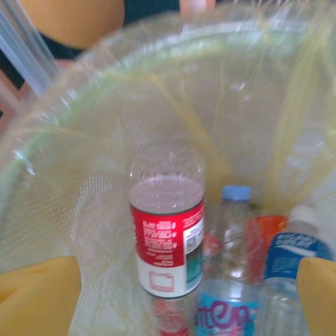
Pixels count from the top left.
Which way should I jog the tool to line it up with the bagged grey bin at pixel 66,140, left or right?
left
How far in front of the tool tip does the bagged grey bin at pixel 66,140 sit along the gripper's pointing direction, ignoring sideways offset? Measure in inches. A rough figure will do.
about 3 in
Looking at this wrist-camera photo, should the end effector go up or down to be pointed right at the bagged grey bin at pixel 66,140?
up
